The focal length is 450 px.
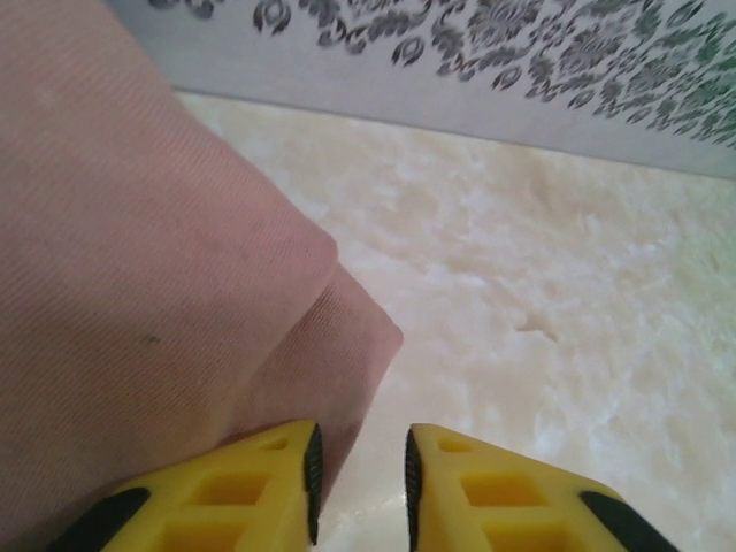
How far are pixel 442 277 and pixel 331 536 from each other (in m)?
0.12

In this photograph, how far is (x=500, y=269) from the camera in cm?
23.0

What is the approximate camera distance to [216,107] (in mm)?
184

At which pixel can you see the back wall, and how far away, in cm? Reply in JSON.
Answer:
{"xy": [518, 81], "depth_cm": 22.3}

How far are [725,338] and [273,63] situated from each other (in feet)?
1.13

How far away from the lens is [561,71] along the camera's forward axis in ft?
0.73

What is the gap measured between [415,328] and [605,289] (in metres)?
0.14

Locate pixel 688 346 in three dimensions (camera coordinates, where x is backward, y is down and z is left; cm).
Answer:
(-28.8, 4.3, -21.1)

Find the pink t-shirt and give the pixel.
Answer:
(151, 289)

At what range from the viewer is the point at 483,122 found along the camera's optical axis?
24.8 cm

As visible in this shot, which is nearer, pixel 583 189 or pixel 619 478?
pixel 619 478

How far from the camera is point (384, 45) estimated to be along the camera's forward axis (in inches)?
7.18

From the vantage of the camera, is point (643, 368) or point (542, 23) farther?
point (643, 368)

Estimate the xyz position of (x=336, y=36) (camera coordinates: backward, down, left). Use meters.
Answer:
(-0.173, -0.094, 0.009)

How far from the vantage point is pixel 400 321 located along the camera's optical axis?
189mm

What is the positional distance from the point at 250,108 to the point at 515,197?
0.501 feet

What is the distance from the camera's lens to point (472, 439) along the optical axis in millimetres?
83

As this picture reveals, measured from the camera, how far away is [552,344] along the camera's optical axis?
0.23 m

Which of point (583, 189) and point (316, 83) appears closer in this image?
point (316, 83)
